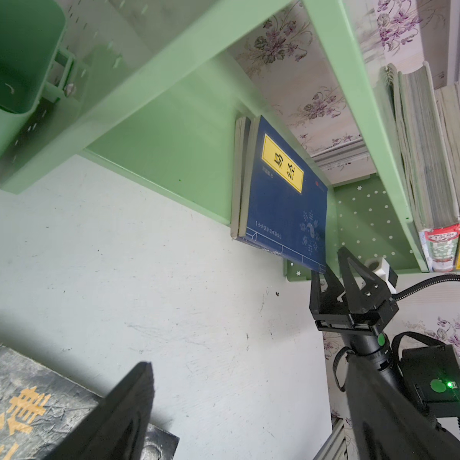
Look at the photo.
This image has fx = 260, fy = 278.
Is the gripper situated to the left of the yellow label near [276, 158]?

yes

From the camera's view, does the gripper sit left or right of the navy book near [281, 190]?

left

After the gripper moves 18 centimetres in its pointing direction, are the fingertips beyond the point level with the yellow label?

no

